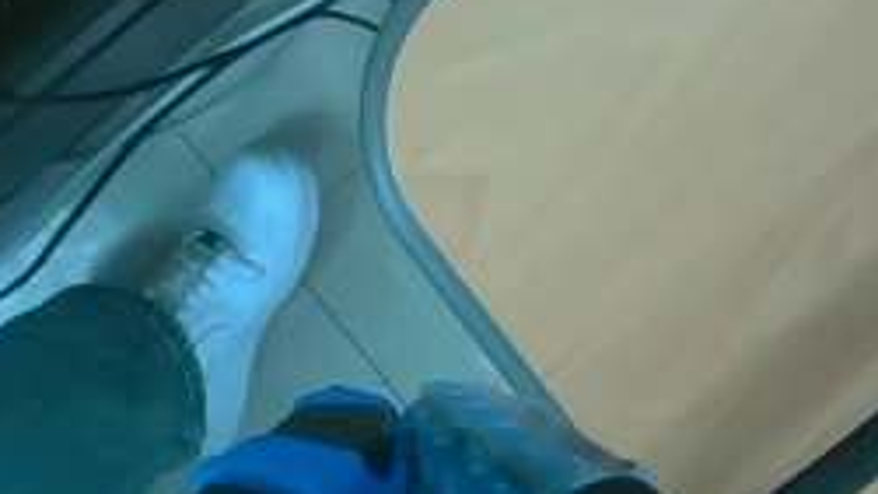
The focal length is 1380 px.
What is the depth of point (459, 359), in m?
1.18
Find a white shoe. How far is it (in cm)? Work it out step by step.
Pixel: (232, 275)
Opposite edges: (167, 270), (274, 314)
Apparent size = √((274 − 167)² + (314 − 270)²) = 116 px
True size ≈ 9.3 cm
Depth = focal length × true size ÷ apparent size = 1380 × 9.3 ÷ 116 = 110.6 cm
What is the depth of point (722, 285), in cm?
39.3
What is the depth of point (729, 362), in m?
0.40
